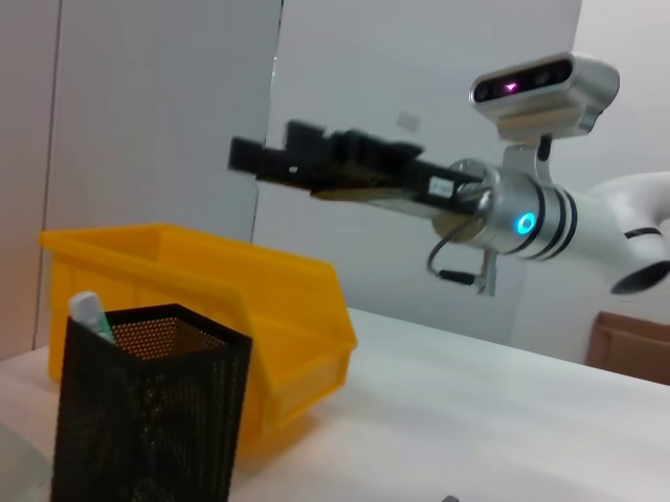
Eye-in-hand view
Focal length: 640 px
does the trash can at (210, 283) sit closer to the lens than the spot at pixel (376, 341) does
yes

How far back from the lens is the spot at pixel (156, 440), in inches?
12.3 inches from the camera.

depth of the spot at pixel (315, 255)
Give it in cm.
Looks like 93.4 centimetres.

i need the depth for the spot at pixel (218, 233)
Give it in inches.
Maybe 33.2 inches.

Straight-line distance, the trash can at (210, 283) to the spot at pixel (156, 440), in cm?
Around 12.3 centimetres, point to point.

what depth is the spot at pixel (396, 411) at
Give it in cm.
I'd say 55.1 centimetres.

